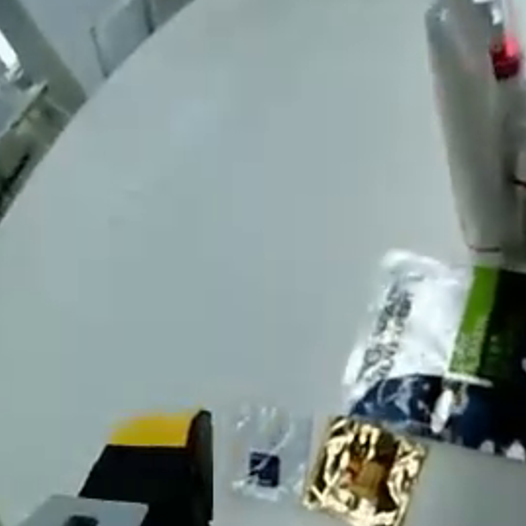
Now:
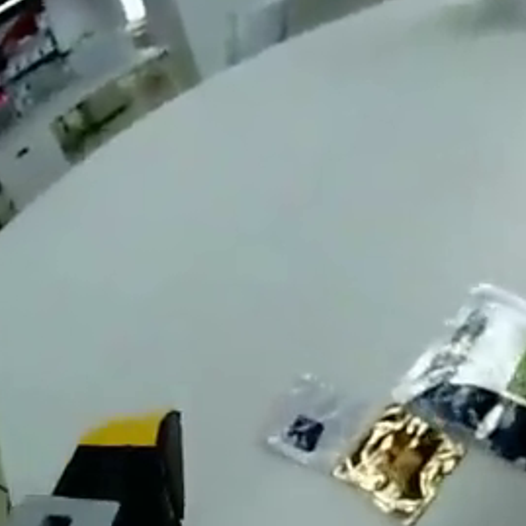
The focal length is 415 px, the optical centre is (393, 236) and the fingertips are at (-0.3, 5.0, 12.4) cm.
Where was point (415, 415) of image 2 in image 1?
[363, 423]
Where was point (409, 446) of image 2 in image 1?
[367, 458]
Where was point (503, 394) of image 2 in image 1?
[448, 376]
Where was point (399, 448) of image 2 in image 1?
[358, 462]
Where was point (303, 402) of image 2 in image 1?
[252, 436]
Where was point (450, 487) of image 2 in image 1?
[422, 490]
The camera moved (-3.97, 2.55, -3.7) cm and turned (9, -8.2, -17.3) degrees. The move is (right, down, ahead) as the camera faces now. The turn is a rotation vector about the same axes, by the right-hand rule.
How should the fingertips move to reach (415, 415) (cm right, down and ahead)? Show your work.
In image 1: (363, 423)
Lens distortion: noticeable, but triangulation still works here
With the camera's turn undone = (363, 423) rotated by (-9, 8.2, 17.3) degrees = (353, 494)
Disparity in y = 494 - 415 = 79 px
Pixels from centre = 494 - 236 = 258 px
Depth = (focal length * move down - pixels from centre * move ahead) / disparity = (415 * 2.55 - 258 * (-3.7)) / 79 = (1058.25 - (-954.6)) / 79 = 2012.85 / 79 = 25.5 cm
Right of the camera: about 1.5 cm
Down from the camera: about 11.8 cm
From the fingertips = (right, down, depth) - fingertips = (1.5, 11.8, 25.5) - (-0.3, 5.0, 12.4) = (1.8, 6.8, 13.1) cm
Between the fingers? no
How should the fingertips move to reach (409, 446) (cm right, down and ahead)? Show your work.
In image 1: (367, 458)
Lens distortion: noticeable, but triangulation still works here
With the camera's turn undone = (367, 458) rotated by (-9, 8.2, 17.3) degrees = (345, 535)
Disparity in y = 535 - 446 = 89 px
Pixels from centre = 535 - 236 = 299 px
Depth = (focal length * move down - pixels from centre * move ahead) / disparity = (415 * 2.55 - 299 * (-3.7)) / 89 = (1058.25 - (-1106.3)) / 89 = 2164.55 / 89 = 24.3 cm
Right of the camera: about 1.0 cm
Down from the camera: about 13.5 cm
From the fingertips = (right, down, depth) - fingertips = (1.0, 13.5, 24.3) - (-0.3, 5.0, 12.4) = (1.3, 8.5, 11.9) cm
Between the fingers? no
